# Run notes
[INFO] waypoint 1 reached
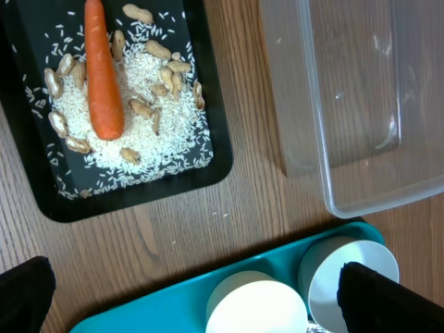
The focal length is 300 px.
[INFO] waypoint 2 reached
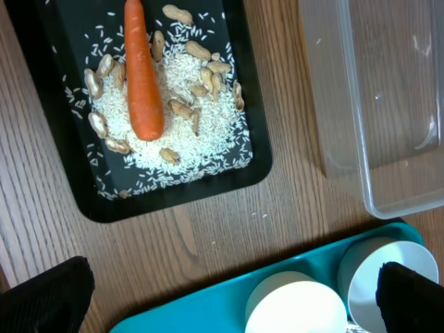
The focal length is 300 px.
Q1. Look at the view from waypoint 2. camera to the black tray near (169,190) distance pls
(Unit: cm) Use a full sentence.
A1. Relative to the camera, the black tray near (169,190) sits at a depth of 31.8 cm.

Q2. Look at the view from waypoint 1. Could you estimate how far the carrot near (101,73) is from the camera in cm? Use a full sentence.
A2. Seen from the camera, the carrot near (101,73) lies at a depth of 25.9 cm.

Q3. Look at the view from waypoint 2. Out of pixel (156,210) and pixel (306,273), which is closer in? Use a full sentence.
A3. Depth-wise, of pixel (156,210) and pixel (306,273), the nearer is pixel (156,210).

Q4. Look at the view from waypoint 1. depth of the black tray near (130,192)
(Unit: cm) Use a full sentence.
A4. In camera coordinates, the black tray near (130,192) has a depth of 30.5 cm.

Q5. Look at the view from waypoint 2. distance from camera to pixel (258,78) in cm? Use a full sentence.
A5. From where the picture was taken, pixel (258,78) is about 29.0 cm away.

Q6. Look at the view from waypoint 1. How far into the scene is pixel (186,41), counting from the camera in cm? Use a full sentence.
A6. In camera coordinates, pixel (186,41) has a depth of 29.7 cm.

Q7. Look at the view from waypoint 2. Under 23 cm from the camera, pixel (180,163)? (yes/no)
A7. No

